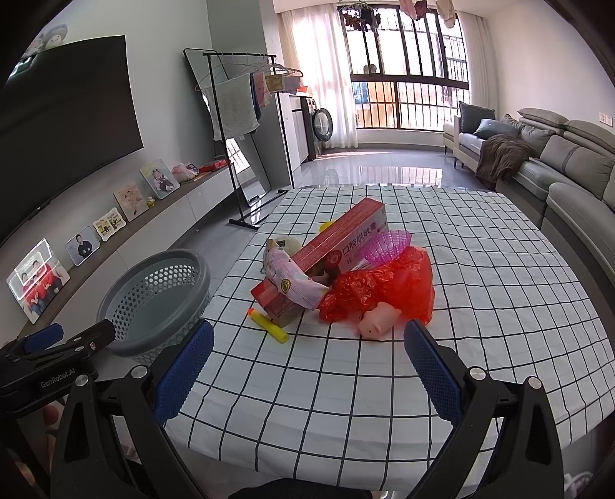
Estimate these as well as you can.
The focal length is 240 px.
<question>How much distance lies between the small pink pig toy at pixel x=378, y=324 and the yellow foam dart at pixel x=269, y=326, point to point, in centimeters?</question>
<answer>13.2 centimeters</answer>
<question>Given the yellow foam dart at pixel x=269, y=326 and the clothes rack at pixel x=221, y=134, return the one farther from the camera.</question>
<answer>The clothes rack</answer>
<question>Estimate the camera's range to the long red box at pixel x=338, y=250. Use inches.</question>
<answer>11.4 inches</answer>
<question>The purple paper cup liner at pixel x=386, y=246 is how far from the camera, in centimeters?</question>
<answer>29.9 centimeters</answer>
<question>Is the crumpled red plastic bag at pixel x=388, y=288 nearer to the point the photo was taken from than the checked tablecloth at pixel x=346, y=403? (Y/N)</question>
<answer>N</answer>
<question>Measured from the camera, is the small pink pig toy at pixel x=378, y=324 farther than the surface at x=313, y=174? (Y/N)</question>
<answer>N</answer>
